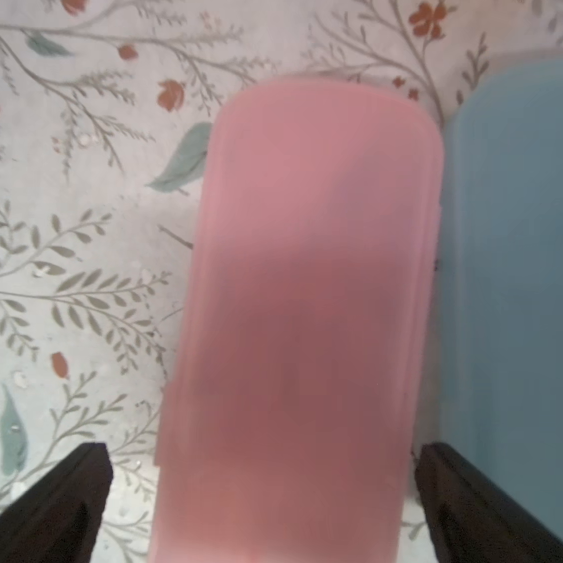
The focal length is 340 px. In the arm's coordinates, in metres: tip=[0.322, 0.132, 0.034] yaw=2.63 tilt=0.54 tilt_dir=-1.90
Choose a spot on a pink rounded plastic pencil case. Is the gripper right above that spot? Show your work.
Pink rounded plastic pencil case: pixel (292, 390)
Going straight down, the gripper lands at: (272, 432)
Gap right in the picture ~ 0.007 m
Gap up in the picture ~ 0.014 m
Picture right, in the arm's axes = (cos(yaw), sin(yaw)) = (cos(2.63), sin(2.63)) = (-0.872, 0.490)
Picture up, in the arm's axes = (-sin(yaw), cos(yaw)) = (-0.490, -0.872)
Move = gap right * picture right + gap up * picture up = 0.007 * (-0.872, 0.490) + 0.014 * (-0.490, -0.872) = (-0.013, -0.009) m
Goal = tip + move = (0.322, 0.132) + (-0.013, -0.009) = (0.309, 0.123) m
Distance to move = sqrt((-0.013)**2 + (-0.009)**2) = 0.016 m
Lined up (within 0.02 m)? 0.016 < 0.02, so yes
